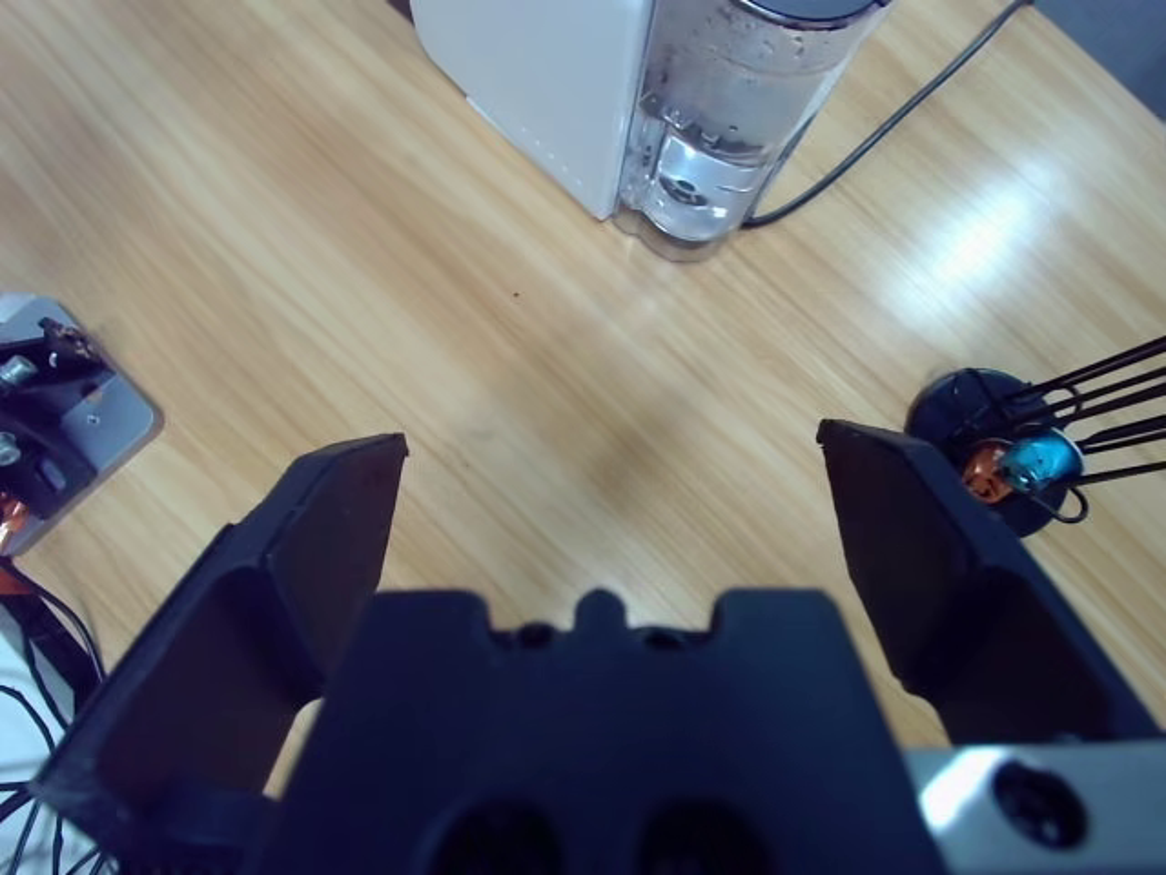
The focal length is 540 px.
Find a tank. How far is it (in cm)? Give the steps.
Pixel: (729, 110)
Edges: (649, 32), (800, 134)
Size in pixels = sqrt((800 - 649)^2 + (134 - 32)^2) = 182 px
Real size ≈ 8.5 cm
Depth = focal length * real size / size in pixels = 540 * 8.5 / 182 = 25.2 cm
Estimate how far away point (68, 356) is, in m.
0.276
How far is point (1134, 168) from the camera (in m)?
0.407
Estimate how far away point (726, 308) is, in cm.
35.0
